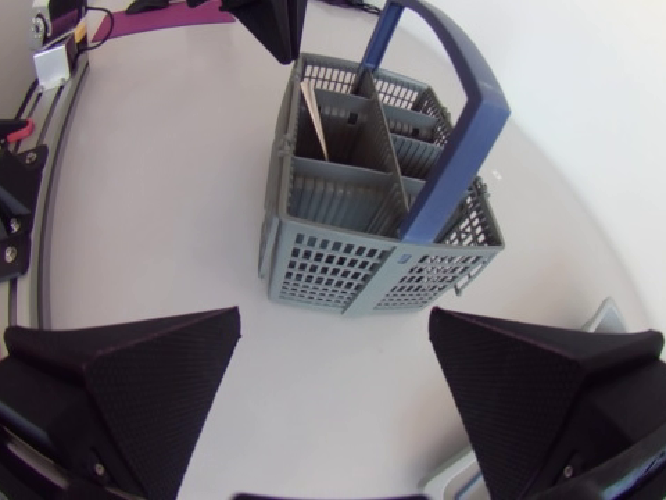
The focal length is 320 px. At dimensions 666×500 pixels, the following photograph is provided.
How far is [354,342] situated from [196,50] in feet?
1.823

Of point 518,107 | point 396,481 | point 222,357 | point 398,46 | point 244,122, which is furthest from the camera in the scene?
point 398,46

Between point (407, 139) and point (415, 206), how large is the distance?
0.345 ft

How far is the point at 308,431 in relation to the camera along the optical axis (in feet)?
0.681

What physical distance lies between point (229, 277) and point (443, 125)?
0.775 ft

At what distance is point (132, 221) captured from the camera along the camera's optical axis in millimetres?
257

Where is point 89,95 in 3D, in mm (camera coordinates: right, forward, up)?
(-379, 334, 231)

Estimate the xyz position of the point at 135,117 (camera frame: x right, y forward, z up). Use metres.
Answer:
(-0.263, 0.331, 0.171)

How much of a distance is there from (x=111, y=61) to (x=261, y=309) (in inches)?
21.21

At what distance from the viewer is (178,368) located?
64 millimetres

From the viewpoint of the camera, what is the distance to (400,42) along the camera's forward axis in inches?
28.91

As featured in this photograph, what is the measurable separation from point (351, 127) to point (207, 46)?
423 millimetres

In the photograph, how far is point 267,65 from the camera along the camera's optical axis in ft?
1.539

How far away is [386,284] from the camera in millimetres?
213

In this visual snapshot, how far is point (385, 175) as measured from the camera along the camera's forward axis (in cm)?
20.5

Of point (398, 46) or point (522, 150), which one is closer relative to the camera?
point (522, 150)

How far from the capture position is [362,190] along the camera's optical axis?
0.212m

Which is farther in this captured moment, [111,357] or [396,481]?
[396,481]

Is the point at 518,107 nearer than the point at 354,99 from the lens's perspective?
No

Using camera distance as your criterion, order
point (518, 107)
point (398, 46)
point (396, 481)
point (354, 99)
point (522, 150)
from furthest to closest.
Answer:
point (398, 46)
point (518, 107)
point (522, 150)
point (354, 99)
point (396, 481)

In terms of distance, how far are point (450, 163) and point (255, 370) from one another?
7.66 inches

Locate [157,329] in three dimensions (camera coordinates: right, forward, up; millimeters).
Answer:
(-39, 61, -18)

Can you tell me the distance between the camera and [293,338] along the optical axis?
24.5cm
